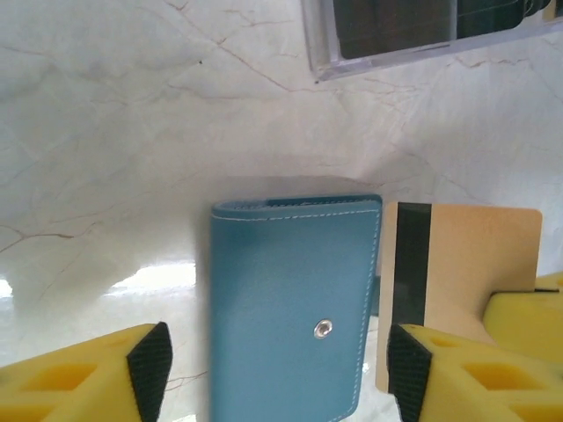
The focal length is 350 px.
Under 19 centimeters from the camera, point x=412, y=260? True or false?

True.

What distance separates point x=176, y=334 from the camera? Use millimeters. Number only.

128

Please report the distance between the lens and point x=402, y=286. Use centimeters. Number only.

14.3

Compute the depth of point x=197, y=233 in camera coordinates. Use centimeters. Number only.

12.3

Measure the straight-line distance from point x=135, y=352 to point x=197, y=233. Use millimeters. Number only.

55

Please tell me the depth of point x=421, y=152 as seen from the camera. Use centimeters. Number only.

17.0

